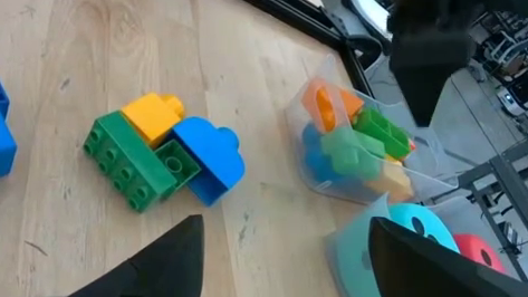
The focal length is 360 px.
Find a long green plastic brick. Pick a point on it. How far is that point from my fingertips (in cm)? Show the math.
Where the fingertips would meet: pixel (291, 230), depth ~ 10.9 cm
Long green plastic brick: pixel (138, 174), depth ~ 23.0 cm
Ahead = object depth - fingertip depth = 23.0 - 10.9 = 12.1 cm
Right of the fingertips ~ -8.6 cm
Down from the fingertips ~ -1.5 cm
Total distance = sqrt(ahead**2 + right**2 + down**2) = sqrt(12.1**2 + (-8.6)**2 + (-1.5)**2) = 14.9 cm
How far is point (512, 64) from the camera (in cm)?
483.6
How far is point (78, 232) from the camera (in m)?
0.218
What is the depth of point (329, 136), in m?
0.358
